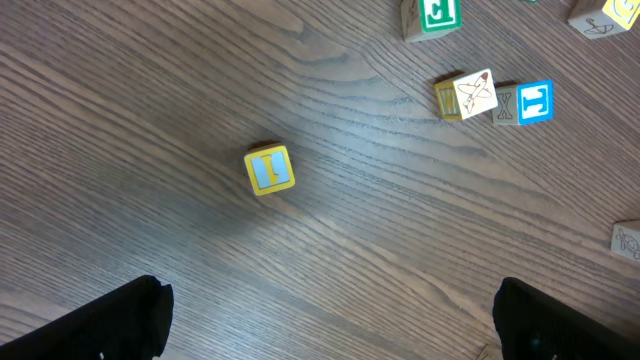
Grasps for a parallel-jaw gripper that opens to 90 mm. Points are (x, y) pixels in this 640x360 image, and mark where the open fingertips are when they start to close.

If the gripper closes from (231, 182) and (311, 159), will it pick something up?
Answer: Yes

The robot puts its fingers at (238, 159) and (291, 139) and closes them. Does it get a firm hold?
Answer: Yes

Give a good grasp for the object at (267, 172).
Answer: [[236, 174], [303, 156]]

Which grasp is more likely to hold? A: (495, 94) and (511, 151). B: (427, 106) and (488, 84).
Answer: B

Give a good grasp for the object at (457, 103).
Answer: [[454, 48], [465, 139]]

